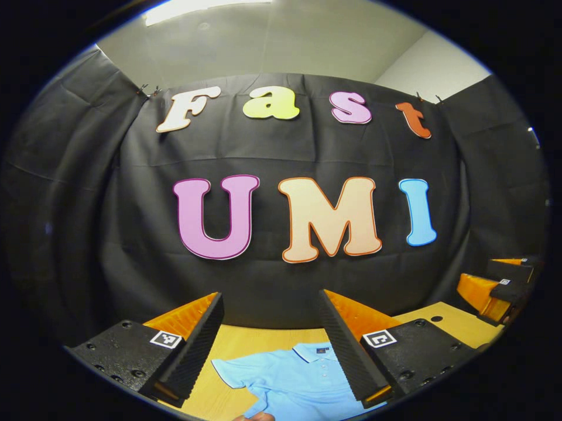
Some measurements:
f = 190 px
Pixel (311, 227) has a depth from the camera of 54.6 cm.
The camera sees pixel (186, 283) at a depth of 53.7 cm.
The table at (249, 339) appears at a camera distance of 46.2 cm.
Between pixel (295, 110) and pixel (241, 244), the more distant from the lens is pixel (295, 110).
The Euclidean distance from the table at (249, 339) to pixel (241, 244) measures 36.6 cm.
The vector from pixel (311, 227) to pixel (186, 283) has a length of 47.0 cm.
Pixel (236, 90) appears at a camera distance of 68.1 cm.
